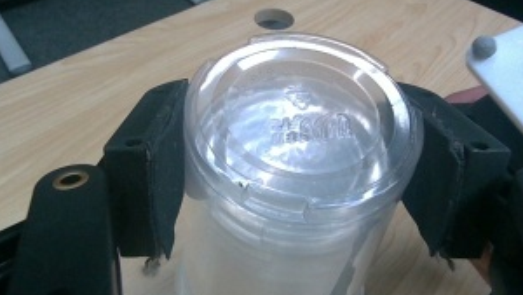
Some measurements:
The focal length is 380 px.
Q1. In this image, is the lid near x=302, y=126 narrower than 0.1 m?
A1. yep

